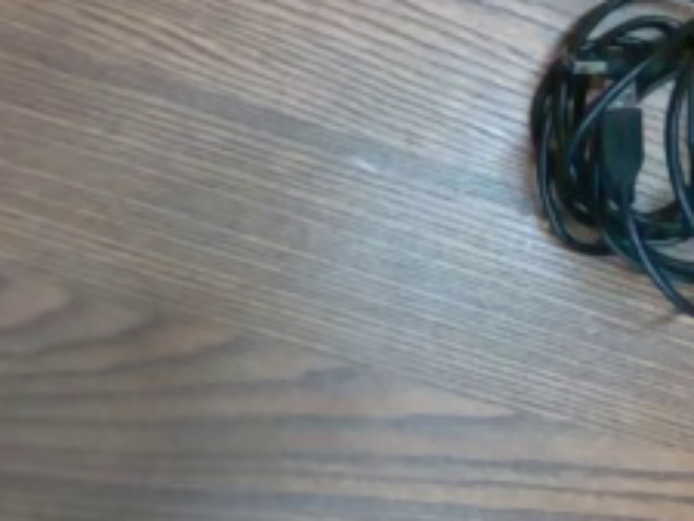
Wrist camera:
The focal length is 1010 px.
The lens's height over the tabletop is 41 cm.
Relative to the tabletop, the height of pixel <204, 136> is 0 cm.
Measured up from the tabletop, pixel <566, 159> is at 3 cm.
